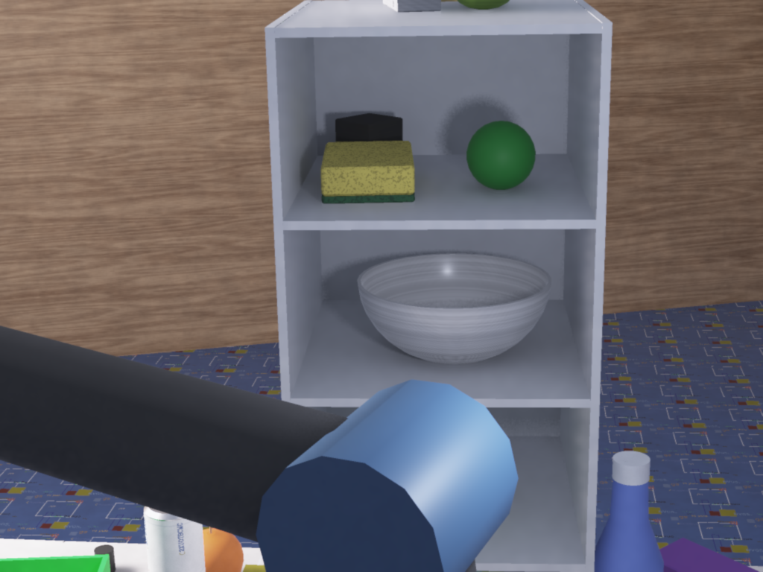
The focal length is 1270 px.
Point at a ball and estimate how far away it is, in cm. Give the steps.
Location: (501, 155)
Edges: (466, 155), (535, 155)
Apparent size = 535 - 466 = 69 px
Actual size ≈ 5.5 cm
Distance from the camera = focal length * actual size / apparent size = 1270 * 5.5 / 69 = 101.2 cm
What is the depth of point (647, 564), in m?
1.037
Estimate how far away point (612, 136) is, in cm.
448.0
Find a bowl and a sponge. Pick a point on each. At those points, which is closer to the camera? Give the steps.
Bowl: pixel (454, 290), depth ≈ 116.2 cm
Sponge: pixel (367, 172), depth ≈ 100.6 cm
Compare the depths: 100.6 < 116.2
Closer to the camera: sponge
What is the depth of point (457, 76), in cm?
117.9
